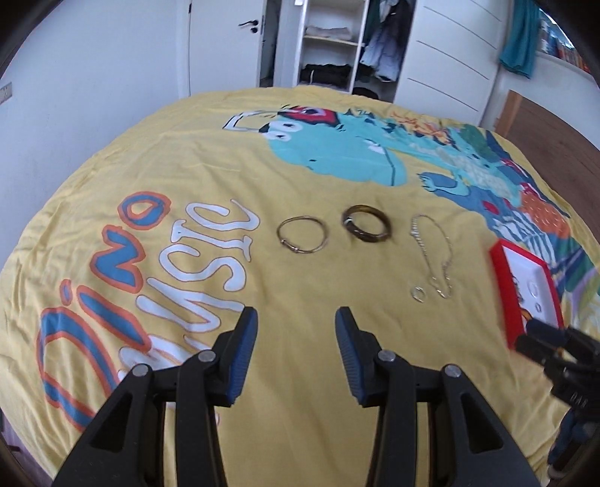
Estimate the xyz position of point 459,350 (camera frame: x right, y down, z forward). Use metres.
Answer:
(0.200, 0.120, 0.213)

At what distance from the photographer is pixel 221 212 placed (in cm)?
30.7

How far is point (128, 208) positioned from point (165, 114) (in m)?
0.617

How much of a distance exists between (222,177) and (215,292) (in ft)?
0.706

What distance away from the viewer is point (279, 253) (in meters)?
0.281

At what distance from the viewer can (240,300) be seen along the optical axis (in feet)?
0.750

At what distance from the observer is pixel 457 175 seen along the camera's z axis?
0.506 m

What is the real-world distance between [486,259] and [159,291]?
50.8 centimetres

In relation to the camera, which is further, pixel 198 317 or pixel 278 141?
pixel 278 141

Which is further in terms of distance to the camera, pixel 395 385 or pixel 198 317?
pixel 198 317

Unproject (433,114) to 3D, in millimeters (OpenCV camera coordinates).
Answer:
(936, -949, 1169)

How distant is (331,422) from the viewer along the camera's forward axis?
0.159m

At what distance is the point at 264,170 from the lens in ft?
1.279

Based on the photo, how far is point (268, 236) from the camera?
29.6 centimetres

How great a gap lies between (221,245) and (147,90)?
1923 millimetres

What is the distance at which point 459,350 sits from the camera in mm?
213

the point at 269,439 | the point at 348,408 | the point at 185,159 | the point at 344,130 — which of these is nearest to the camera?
the point at 269,439
